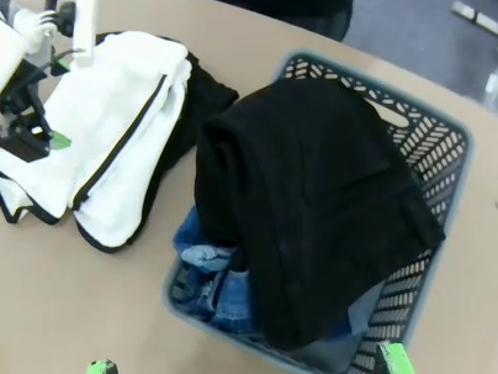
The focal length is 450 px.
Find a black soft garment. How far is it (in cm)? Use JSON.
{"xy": [306, 183], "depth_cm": 36.7}
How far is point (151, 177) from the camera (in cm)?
51.4
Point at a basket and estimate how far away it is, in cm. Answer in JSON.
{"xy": [434, 145], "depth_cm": 48.9}
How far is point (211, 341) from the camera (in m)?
0.502
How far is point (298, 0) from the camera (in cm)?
70.5
